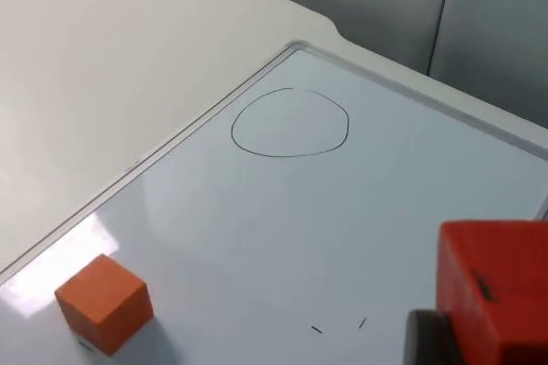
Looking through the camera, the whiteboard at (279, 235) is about 63.0 centimetres away.
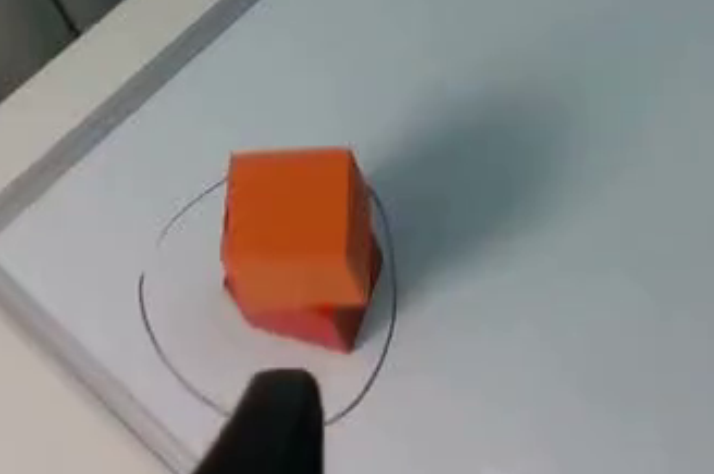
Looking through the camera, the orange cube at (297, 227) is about 51.2 centimetres away.
